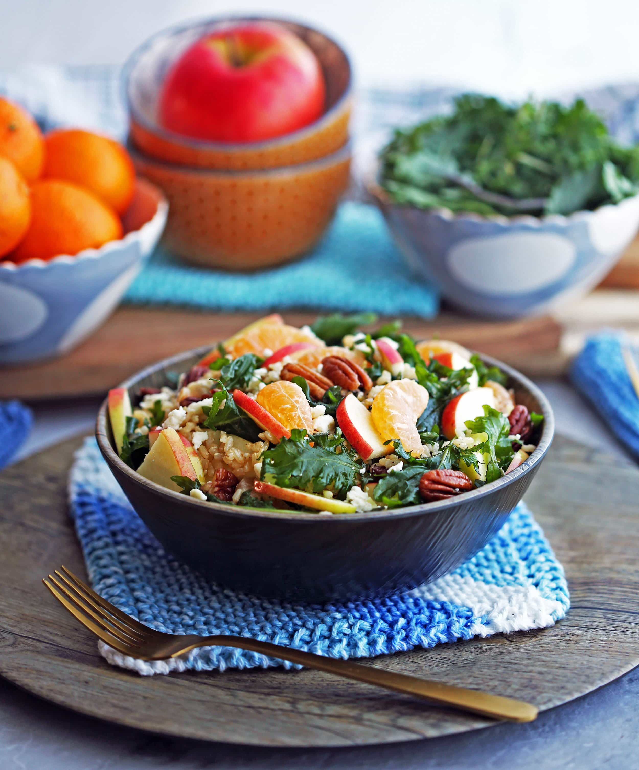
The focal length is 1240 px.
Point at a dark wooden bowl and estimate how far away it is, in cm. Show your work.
Pixel: (324, 537)
Endpoints: (142, 519), (499, 525)
Apparent span = sqrt((499 - 142)^2 + (525 - 519)^2) = 357 px
True span ≈ 13.4 cm
Distance = focal length * true span / apparent span = 1240 * 13.4 / 357 = 46.5 cm
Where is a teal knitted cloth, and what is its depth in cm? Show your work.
Pixel: (305, 279)
Endpoints: (129, 289), (432, 289)
Apparent span = 432 - 129 = 303 px
True span ≈ 18.5 cm
Distance = focal length * true span / apparent span = 1240 * 18.5 / 303 = 75.7 cm
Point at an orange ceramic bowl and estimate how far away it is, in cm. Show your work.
Pixel: (229, 153)
Endpoints: (127, 99), (349, 113)
Apparent span = sqrt((349 - 127)^2 + (113 - 99)^2) = 222 px
True span ≈ 13.7 cm
Distance = focal length * true span / apparent span = 1240 * 13.7 / 222 = 76.5 cm
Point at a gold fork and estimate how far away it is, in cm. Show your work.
Pixel: (181, 644)
Endpoints: (46, 586), (536, 717)
Apparent span = sqrt((536 - 46)^2 + (717 - 586)^2) = 507 px
True span ≈ 18.7 cm
Distance = focal length * true span / apparent span = 1240 * 18.7 / 507 = 45.7 cm
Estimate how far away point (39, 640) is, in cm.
47.5
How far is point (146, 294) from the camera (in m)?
0.75
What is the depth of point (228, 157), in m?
0.73
